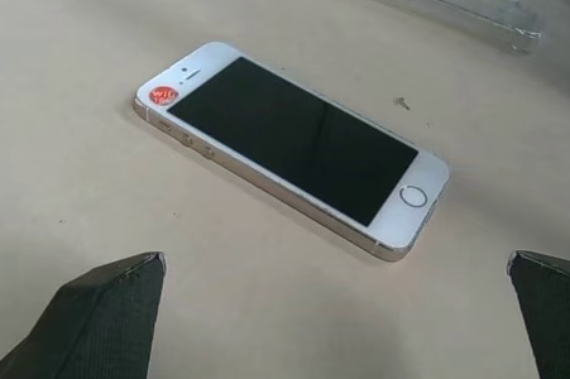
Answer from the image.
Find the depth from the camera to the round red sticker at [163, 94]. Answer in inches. I'd estimate 7.4 in.
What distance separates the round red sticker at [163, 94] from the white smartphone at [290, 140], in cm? About 5.1 cm, straight-line.
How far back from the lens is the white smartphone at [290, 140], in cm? Estimated at 18.7 cm.
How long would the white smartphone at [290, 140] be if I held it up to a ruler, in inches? Probably 4.6 in.
